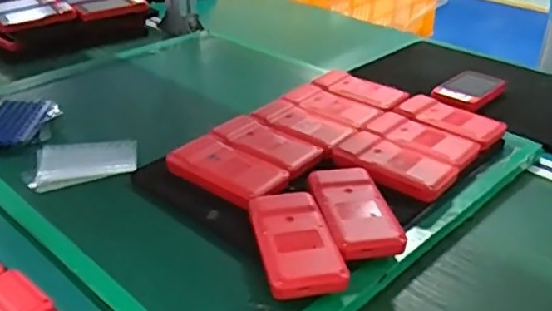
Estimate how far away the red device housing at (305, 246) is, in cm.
50.3
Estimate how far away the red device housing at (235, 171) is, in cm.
59.7
